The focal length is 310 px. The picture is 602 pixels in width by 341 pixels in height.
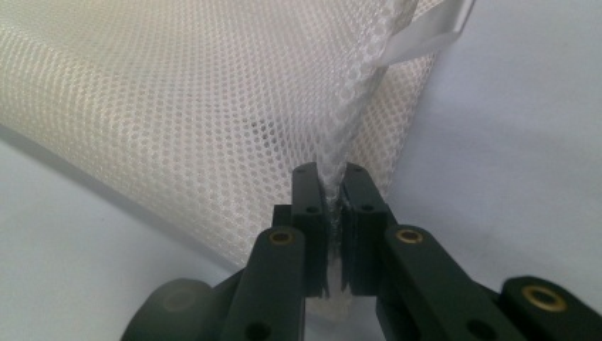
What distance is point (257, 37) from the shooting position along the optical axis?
181 mm

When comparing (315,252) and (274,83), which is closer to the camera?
(315,252)

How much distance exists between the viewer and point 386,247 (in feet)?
0.224

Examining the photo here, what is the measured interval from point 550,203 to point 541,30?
113mm

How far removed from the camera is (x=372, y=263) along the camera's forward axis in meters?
0.077

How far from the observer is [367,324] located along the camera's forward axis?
0.097 meters

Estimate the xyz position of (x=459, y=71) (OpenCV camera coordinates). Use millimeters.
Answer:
(89, -55, 170)

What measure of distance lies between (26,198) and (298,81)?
0.517ft

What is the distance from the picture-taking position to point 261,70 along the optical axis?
0.551 ft

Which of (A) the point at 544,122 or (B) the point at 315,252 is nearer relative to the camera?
(B) the point at 315,252

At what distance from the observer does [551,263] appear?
0.116 m

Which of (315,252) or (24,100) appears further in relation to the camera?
(24,100)

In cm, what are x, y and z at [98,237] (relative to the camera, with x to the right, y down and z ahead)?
(-9.6, 3.2, 14.6)

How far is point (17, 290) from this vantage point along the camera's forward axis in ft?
0.447

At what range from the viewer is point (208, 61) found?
171 mm

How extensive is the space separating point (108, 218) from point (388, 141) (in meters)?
0.138
